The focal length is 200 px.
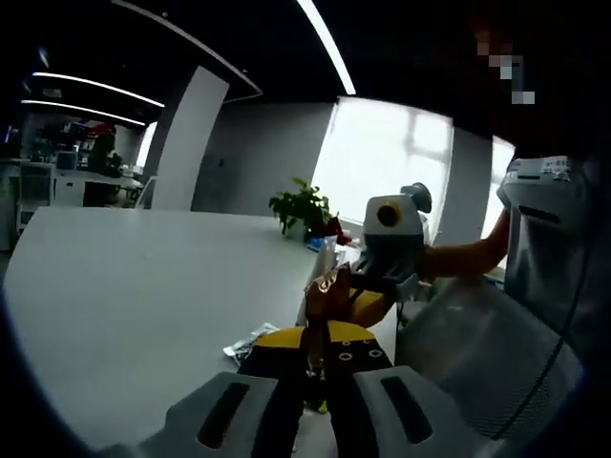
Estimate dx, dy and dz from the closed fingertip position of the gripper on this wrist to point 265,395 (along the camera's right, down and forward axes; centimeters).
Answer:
(-1.0, -0.1, -8.1)

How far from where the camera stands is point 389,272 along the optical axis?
0.622 feet

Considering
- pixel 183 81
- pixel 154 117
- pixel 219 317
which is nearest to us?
pixel 219 317

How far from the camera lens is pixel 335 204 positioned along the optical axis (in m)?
2.616

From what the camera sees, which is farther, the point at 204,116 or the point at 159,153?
the point at 204,116

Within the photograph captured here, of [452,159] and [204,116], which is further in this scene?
[204,116]

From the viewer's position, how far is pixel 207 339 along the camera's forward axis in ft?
0.796

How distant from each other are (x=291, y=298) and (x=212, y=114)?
10.205 feet

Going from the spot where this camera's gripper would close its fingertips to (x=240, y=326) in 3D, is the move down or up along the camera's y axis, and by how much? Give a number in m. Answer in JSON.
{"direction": "down", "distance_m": 0.117}

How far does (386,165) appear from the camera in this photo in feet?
7.815

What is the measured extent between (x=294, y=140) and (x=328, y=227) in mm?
2052

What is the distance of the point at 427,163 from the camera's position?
7.190 ft

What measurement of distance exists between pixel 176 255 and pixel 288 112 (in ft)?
9.847

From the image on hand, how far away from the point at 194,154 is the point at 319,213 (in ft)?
7.944

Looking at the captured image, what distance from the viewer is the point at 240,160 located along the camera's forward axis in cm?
304.1

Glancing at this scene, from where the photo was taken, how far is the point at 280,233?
1.236 m

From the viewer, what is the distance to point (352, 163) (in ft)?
8.300

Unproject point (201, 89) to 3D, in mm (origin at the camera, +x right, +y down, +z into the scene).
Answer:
(-1547, -2006, 2082)

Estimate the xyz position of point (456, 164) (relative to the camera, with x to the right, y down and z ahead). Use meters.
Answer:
(1.902, -0.827, 2.004)

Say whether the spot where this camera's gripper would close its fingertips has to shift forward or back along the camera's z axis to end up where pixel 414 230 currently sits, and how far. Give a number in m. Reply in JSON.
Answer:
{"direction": "forward", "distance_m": 0.077}

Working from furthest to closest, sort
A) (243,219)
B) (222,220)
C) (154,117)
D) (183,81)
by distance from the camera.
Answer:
(154,117), (183,81), (243,219), (222,220)

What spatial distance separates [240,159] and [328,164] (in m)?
1.480

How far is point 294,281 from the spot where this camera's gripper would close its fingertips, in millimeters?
458

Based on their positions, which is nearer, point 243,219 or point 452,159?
point 243,219

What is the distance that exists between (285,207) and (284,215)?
45 mm

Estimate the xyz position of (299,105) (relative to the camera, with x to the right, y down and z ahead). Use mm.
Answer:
(-160, -1925, 2739)

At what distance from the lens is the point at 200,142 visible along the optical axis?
248.7 centimetres
